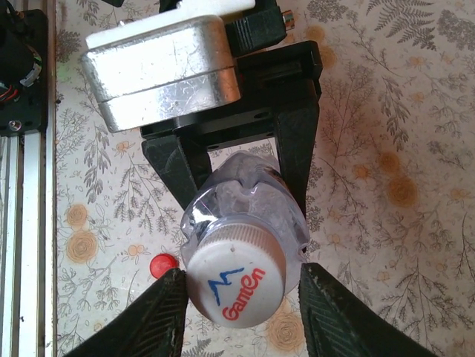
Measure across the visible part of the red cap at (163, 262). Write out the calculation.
Physical size ≈ 3.0 cm
Opposite edges: (150, 271), (173, 257)
Size in the image = √((173 − 150)² + (271 − 257)²) = 27 px
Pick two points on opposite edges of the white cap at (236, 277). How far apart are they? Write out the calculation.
Physical size ≈ 3.5 cm
Opposite edges: (236, 223), (236, 327)
Size in the image = 327 − 223 = 104 px
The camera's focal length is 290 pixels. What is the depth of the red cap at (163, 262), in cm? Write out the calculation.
Distance = focal length × physical size / size in the image = 290 × 3.0 / 27 = 32.2 cm
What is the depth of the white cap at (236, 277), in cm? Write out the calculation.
Distance = focal length × physical size / size in the image = 290 × 3.5 / 104 = 9.8 cm
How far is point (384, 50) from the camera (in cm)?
41.2
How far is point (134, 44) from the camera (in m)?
0.075
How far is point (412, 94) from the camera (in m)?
0.393
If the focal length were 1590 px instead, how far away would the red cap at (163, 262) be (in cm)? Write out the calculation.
Distance = focal length × physical size / size in the image = 1590 × 3.0 / 27 = 176.7 cm
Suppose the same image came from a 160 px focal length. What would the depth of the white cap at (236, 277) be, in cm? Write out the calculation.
Distance = focal length × physical size / size in the image = 160 × 3.5 / 104 = 5.4 cm
